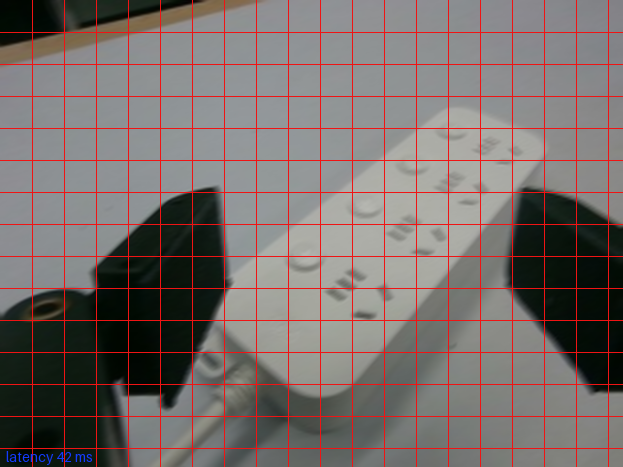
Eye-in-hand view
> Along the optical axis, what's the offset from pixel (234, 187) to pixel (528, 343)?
About -8.2 centimetres.
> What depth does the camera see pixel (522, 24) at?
About 44.2 centimetres.
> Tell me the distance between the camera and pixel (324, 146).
About 29.1 centimetres.
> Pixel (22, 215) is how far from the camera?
About 25.4 centimetres.
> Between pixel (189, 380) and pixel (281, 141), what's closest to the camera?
Pixel (189, 380).
